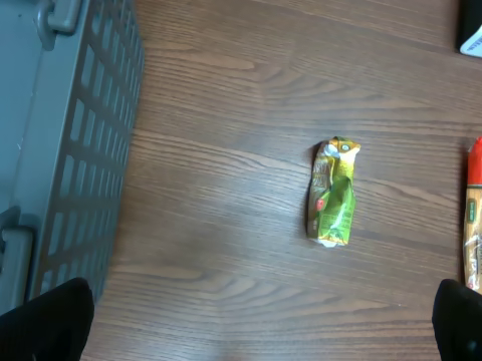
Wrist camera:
[request] Tell me whether the jaws would still fall short of the grey plastic basket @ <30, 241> once pushed 10 cm along their axis.
[reply] no
[request] Determine if the end effector, advanced 18 cm along its pointing direction, would still be short of the packet @ <331, 200>.
[reply] yes
[request] On which side, left or right, of the fingers is the packet @ <331, 200>? Reply in plain English.
[reply] Looks like right.
[request] is the grey plastic basket more right than the gripper fingers
[reply] no
